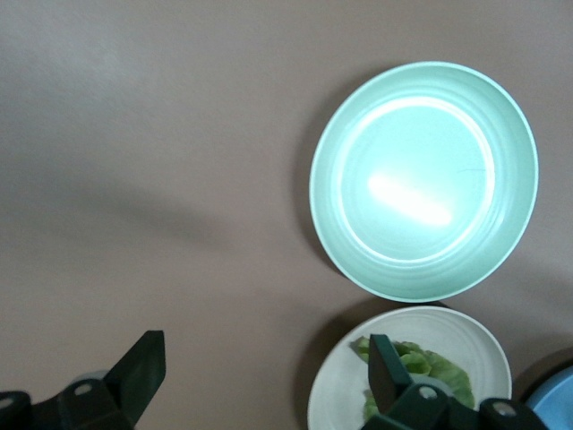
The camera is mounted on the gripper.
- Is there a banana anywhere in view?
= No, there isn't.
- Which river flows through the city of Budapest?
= The Danube flows through Budapest.
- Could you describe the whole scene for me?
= A shiny pale green dish sits on a plain greyish-brown surface, with a white dish holding something green and leafy just below it. Part of a blue object shows at the lower right edge. Two black gripper fingers reach in from the bottom, and soft shadows fall across the surface.
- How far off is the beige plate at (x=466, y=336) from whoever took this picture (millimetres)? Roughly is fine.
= 329
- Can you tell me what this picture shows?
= It shows round dishes on a plain greyish-brown surface, seen from above, with the black fingers of a gripper at the bottom edge.
